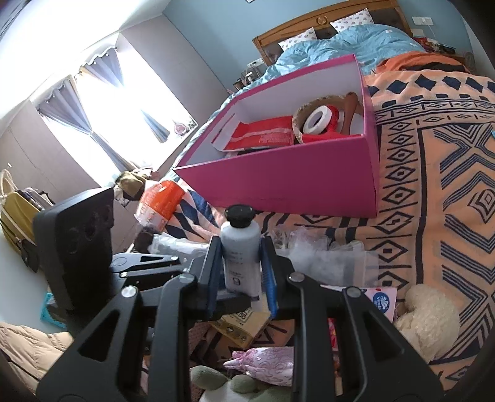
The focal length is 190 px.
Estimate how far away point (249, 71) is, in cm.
221.5
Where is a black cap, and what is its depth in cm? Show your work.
Location: (240, 213)
Edges: (225, 216), (255, 216)
Size in pixels = 255 - 225 = 30 px
Actual size ~ 1.7 cm
Distance from the camera = focal length * actual size / size in pixels = 190 * 1.7 / 30 = 10.8 cm
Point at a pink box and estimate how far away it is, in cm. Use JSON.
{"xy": [294, 182], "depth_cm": 18.8}
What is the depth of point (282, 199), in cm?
22.7
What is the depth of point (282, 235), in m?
0.189
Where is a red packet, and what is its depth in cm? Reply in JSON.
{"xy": [263, 136], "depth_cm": 34.3}
